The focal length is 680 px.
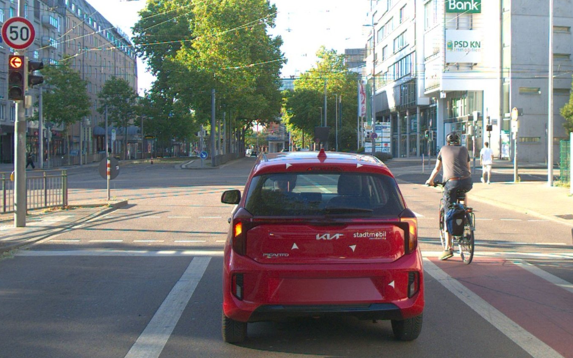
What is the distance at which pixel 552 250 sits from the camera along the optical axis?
34.7 feet

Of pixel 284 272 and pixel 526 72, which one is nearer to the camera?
pixel 284 272

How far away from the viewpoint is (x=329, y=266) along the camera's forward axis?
5.12 m

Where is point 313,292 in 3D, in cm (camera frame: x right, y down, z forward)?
(20, 79, 501)

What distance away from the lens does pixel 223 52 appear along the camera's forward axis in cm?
6146

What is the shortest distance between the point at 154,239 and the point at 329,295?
6992 mm

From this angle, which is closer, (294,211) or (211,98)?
(294,211)

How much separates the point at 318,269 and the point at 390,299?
0.58 meters

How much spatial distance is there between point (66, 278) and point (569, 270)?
6382 millimetres

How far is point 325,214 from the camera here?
17.0ft

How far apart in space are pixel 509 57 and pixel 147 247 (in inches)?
2190

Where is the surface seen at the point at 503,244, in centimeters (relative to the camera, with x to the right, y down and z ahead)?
(366, 106, 1130)

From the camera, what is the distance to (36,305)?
22.7ft

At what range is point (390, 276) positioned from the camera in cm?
510

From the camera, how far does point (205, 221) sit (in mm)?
14502

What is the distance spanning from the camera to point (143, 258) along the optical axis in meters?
9.65

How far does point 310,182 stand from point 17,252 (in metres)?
6.50

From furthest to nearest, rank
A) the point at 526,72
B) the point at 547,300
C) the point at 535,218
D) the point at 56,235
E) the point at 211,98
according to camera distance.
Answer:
the point at 211,98 → the point at 526,72 → the point at 535,218 → the point at 56,235 → the point at 547,300

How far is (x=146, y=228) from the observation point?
521 inches

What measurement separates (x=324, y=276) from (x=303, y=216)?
1.48ft

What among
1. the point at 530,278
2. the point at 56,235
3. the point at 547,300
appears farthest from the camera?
the point at 56,235

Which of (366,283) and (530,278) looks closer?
(366,283)

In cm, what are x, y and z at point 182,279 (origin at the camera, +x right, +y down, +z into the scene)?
(-121, 112, 813)
